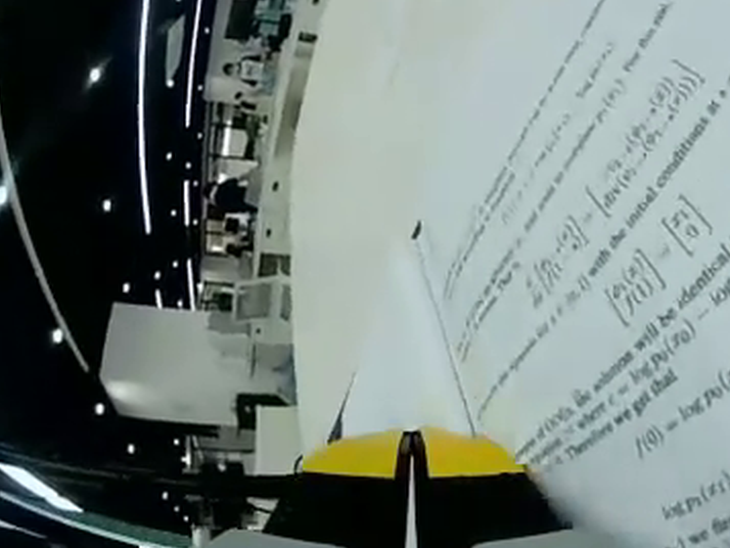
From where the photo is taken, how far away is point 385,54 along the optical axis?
266 mm

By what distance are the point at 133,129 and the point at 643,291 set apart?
17.685ft

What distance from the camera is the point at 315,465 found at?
87 millimetres

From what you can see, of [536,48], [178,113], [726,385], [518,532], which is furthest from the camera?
[178,113]

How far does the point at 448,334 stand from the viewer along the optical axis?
135mm

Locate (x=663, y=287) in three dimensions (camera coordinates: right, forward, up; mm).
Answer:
(48, 58, -3)

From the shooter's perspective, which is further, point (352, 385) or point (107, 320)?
point (107, 320)

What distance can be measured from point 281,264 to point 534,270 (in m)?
3.09

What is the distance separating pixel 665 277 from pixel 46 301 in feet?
13.65

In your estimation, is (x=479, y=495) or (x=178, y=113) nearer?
(x=479, y=495)

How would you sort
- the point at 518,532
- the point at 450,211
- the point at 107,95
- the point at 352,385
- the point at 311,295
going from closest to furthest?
1. the point at 518,532
2. the point at 450,211
3. the point at 352,385
4. the point at 311,295
5. the point at 107,95

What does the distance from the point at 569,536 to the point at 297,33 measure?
8.196 feet

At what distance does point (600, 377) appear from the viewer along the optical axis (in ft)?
0.23

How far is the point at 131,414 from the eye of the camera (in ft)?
13.77

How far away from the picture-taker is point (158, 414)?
13.833 feet

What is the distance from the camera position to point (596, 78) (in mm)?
74

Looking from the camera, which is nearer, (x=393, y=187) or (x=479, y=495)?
(x=479, y=495)

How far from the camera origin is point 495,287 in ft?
0.36

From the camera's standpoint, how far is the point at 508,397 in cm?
9.9

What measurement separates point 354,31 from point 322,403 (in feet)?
1.22

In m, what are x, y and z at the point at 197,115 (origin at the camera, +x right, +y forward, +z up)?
(-2.369, 5.397, 2.148)

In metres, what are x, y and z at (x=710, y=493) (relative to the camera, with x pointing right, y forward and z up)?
(0.050, 0.043, -0.035)

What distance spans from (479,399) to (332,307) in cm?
26.4
